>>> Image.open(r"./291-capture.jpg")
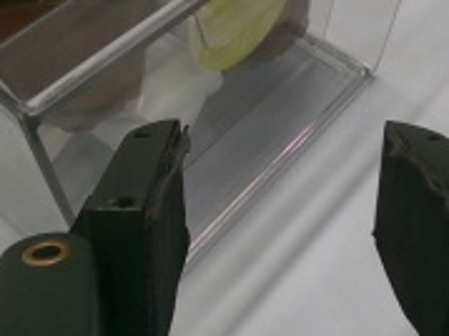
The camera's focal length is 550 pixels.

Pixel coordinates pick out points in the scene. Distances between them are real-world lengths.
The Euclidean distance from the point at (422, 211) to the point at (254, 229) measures 5 in.
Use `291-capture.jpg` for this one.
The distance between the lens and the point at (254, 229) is 8 in.
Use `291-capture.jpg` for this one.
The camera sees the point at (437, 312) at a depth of 3 in.
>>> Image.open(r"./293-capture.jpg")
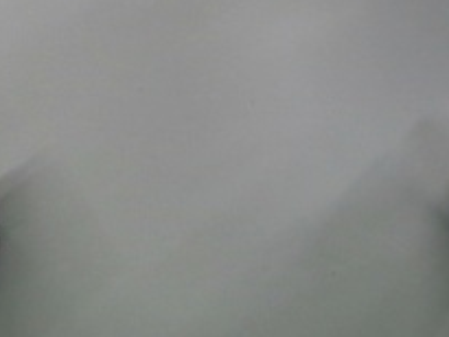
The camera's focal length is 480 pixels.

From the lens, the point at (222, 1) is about 5 in away.
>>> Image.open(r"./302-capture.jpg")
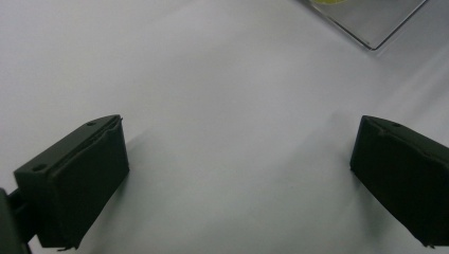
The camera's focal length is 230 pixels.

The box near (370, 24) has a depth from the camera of 5 in.
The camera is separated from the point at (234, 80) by 4 in.
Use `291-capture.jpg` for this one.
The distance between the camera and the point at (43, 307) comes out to 3 in.
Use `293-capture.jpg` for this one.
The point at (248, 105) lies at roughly 4 in from the camera.
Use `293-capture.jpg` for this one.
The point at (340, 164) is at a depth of 4 in.
